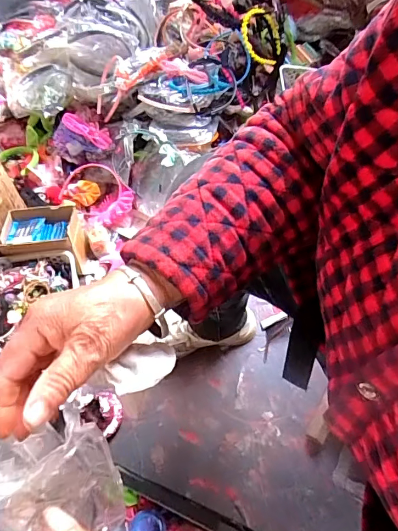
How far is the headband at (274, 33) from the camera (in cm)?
100.0
